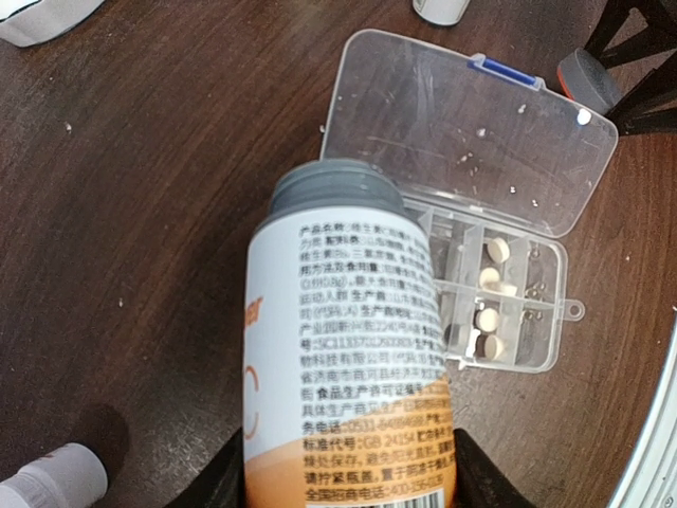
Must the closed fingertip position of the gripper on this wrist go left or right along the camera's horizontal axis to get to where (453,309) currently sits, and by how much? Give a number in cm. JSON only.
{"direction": "right", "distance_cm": 4.6}

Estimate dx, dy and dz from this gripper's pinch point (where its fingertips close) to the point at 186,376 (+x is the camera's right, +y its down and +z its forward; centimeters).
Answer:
(-7.4, -0.3, 5.2)

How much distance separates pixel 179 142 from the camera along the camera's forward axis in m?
0.161

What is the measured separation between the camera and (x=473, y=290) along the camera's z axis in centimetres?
15.6

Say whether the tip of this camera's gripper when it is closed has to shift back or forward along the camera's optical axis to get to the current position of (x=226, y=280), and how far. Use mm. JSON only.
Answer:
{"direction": "forward", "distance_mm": 60}

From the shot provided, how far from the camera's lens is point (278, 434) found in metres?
0.064

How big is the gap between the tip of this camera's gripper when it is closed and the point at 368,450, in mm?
38

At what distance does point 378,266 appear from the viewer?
7.7 cm

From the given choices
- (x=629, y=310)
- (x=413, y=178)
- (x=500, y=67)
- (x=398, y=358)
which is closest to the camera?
(x=398, y=358)

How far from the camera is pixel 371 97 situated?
125mm

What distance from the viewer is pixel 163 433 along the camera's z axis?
139mm

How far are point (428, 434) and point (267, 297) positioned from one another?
1.79 inches

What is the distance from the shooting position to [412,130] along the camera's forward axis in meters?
0.135

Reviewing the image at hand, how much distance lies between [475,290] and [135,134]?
190 mm

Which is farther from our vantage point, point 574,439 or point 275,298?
point 574,439

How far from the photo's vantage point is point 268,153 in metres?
0.165

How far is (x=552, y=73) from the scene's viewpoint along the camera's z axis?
0.198 meters

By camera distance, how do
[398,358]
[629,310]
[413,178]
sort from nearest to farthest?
1. [398,358]
2. [413,178]
3. [629,310]

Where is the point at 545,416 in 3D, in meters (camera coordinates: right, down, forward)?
(0.107, 0.082, 0.161)

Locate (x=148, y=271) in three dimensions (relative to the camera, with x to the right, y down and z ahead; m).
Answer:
(-0.094, 0.003, 0.150)

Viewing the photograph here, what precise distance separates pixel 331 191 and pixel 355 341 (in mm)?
39

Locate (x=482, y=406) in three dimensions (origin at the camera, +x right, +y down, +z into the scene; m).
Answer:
(0.067, 0.070, 0.158)

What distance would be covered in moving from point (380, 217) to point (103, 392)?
15.6cm

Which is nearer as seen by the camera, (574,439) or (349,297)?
(349,297)

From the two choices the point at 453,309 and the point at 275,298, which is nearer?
the point at 275,298

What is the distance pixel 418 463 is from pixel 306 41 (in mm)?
208

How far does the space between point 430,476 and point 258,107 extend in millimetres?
175
